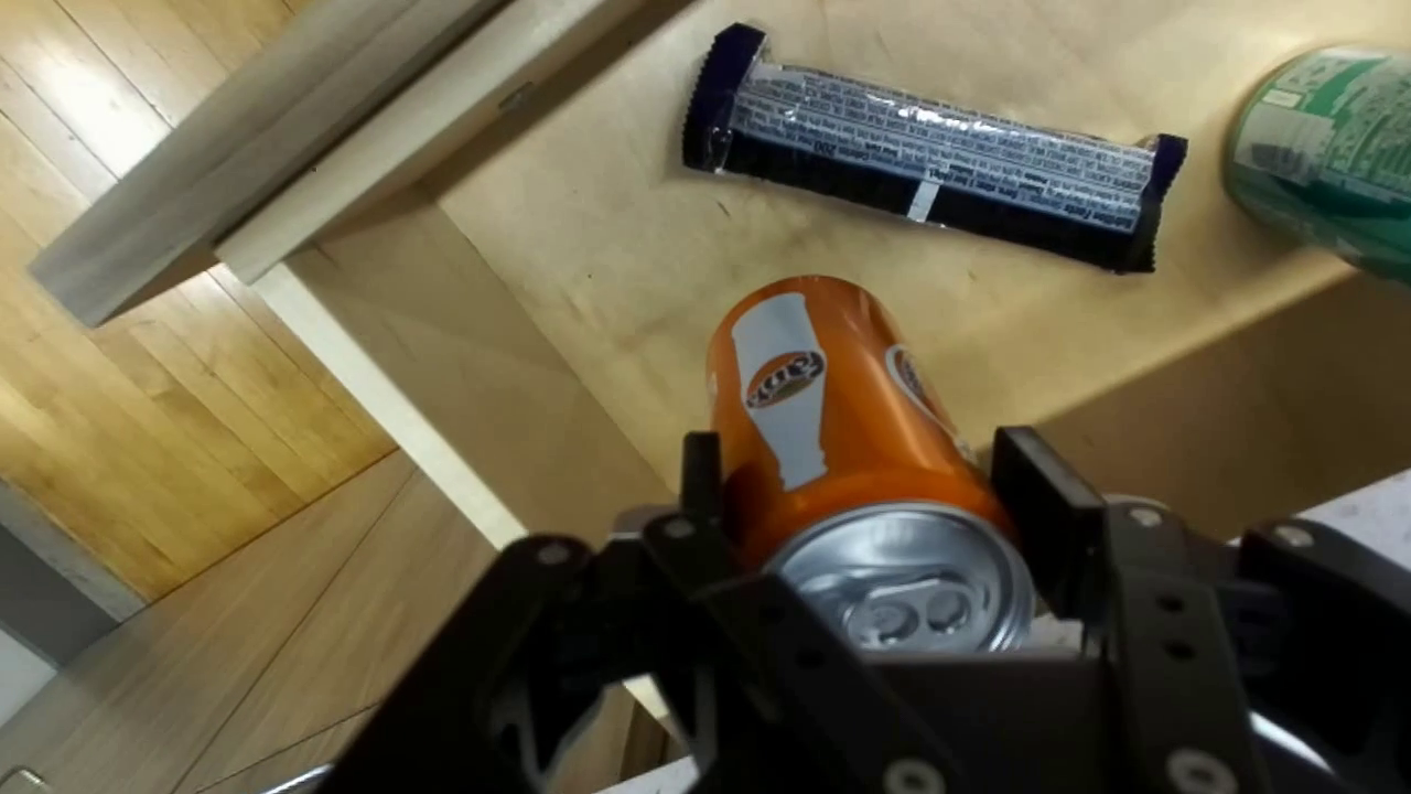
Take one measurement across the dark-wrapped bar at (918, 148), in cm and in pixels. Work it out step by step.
Actual size ≈ 15.1 cm
Endpoints: (693, 90), (1160, 211)
Size in the image = √((1160 - 693)² + (211 - 90)²) = 482 px
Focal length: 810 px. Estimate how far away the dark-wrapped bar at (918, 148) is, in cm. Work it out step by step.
Depth = focal length · actual size / size in the image = 810 · 15.1 / 482 = 25.4 cm
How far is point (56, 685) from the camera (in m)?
1.251
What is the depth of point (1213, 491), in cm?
31.1
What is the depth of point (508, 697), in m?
0.091
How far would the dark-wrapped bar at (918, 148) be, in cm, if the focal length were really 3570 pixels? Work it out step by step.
Depth = focal length · actual size / size in the image = 3570 · 15.1 / 482 = 111.8 cm
